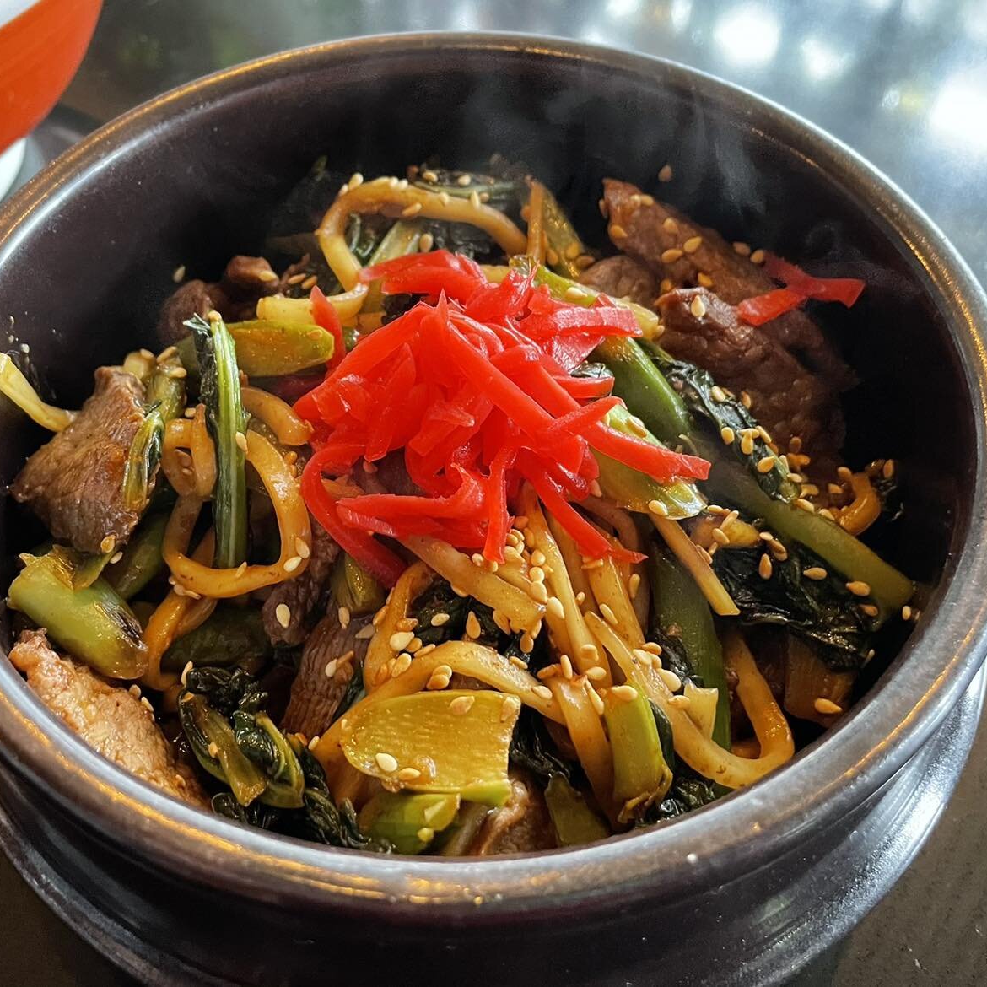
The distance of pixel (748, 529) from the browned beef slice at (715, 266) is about 0.06 m.
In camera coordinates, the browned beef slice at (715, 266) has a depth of 0.29 m.
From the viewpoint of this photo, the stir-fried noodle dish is 0.24 m away.
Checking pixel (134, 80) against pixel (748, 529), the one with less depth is pixel (748, 529).
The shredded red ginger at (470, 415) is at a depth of 0.24 m.
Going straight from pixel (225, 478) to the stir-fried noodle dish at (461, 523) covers 0.04 m.
